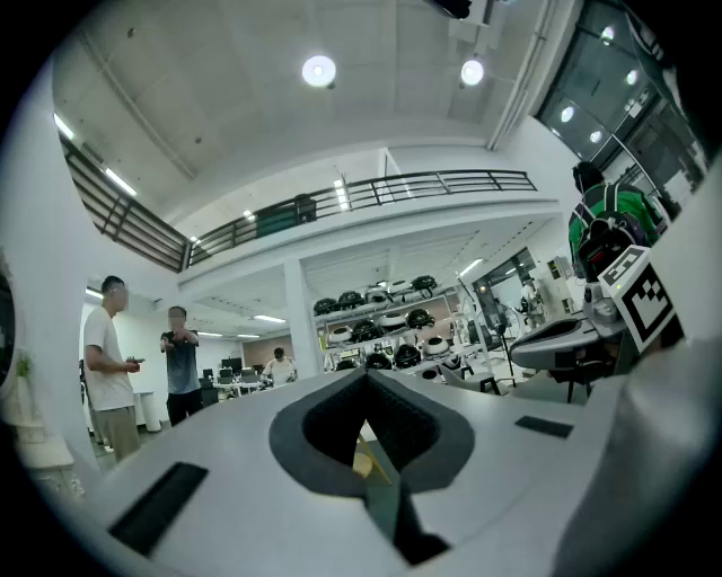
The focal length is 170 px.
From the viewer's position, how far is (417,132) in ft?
9.40

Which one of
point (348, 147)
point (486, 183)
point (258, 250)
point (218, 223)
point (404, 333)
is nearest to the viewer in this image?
point (404, 333)

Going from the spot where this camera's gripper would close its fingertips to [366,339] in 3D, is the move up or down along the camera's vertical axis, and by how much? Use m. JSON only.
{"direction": "down", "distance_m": 0.570}

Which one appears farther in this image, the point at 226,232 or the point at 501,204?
the point at 226,232

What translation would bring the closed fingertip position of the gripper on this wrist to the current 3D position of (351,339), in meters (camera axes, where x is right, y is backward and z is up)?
(-0.154, -1.888, -0.599)

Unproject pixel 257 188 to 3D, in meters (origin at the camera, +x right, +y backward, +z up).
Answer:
(-2.765, -3.684, 2.549)

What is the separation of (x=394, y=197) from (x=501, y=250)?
3.99 meters

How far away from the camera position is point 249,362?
5.63 m

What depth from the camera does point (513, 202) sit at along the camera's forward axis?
2.23 metres

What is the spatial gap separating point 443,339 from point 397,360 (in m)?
0.62

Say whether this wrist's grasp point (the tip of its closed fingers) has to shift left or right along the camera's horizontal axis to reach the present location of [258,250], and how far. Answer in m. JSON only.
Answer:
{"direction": "left", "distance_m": 1.467}

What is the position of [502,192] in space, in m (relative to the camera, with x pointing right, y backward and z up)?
(2.357, -2.194, 1.595)

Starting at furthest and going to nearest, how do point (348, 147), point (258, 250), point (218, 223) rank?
1. point (218, 223)
2. point (348, 147)
3. point (258, 250)

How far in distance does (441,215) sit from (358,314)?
189.9 centimetres

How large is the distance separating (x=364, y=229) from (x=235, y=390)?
6527 millimetres

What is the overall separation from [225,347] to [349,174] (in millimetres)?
7568

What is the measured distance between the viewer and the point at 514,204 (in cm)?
222.3

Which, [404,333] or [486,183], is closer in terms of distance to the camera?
[404,333]

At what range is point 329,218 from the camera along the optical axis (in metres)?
2.17

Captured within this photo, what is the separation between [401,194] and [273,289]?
3090mm

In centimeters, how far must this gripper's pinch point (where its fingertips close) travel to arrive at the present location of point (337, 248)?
212.8

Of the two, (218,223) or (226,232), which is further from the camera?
(218,223)

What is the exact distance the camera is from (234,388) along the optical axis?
443.0cm

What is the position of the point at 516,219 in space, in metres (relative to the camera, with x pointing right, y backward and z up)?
(2.666, -2.273, 1.170)

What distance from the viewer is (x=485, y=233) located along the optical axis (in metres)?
3.11

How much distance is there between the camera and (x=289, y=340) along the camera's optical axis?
586.5 centimetres

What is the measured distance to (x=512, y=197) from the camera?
2.16 m
